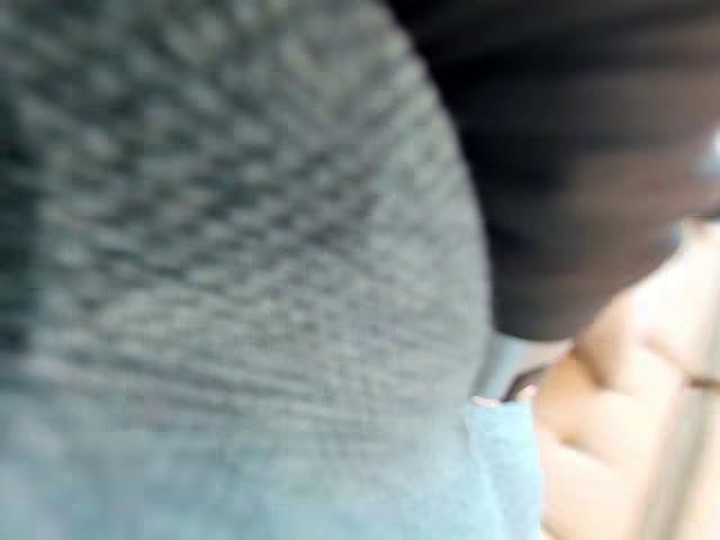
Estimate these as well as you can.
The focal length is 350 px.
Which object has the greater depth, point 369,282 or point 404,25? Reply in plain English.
Comparing point 404,25 and point 369,282, the more distant object is point 369,282.

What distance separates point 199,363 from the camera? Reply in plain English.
Looking through the camera, point 199,363 is about 6.3 cm away.

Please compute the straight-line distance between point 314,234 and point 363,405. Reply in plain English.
Taking depth into account, point 314,234 and point 363,405 are 3.9 cm apart.

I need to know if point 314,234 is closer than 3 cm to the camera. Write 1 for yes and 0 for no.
0

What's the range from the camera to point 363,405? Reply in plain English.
Point 363,405 sits 7.7 cm from the camera.

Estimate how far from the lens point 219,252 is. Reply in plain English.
In camera coordinates, point 219,252 has a depth of 6.2 cm.

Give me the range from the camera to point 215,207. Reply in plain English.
The distance between the lens and point 215,207 is 6.0 cm.

